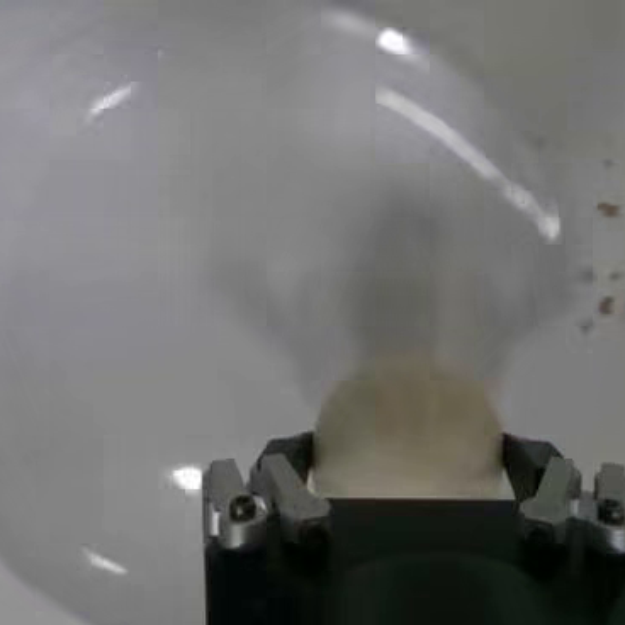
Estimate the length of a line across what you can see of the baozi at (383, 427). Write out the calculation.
Real size ≈ 7.7 cm
Edges: (316, 427), (501, 427)
Size in the image = 501 − 316 = 185 px
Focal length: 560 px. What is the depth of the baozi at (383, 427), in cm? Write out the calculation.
Distance from the camera = focal length × real size ÷ size in the image = 560 × 7.7 ÷ 185 = 23.3 cm
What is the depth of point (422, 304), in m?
0.302
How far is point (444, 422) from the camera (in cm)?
22.8
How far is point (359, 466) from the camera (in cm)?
22.3
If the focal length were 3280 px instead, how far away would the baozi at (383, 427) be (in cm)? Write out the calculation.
Distance from the camera = focal length × real size ÷ size in the image = 3280 × 7.7 ÷ 185 = 136.5 cm
